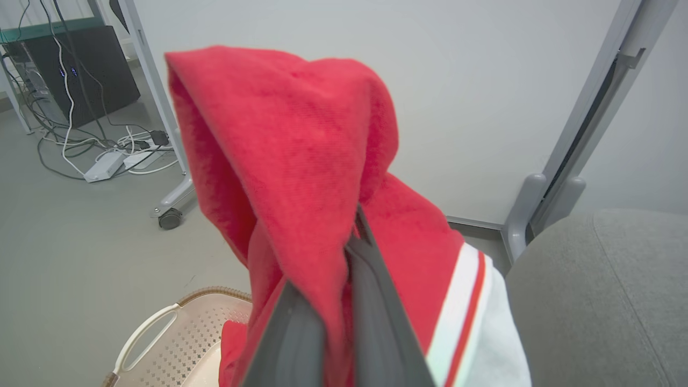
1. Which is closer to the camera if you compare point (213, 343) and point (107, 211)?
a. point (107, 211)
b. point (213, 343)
b
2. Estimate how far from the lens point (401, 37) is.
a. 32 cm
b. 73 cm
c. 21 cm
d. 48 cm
d
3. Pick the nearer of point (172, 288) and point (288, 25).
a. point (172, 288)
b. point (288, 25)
b
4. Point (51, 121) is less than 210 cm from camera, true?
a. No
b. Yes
b
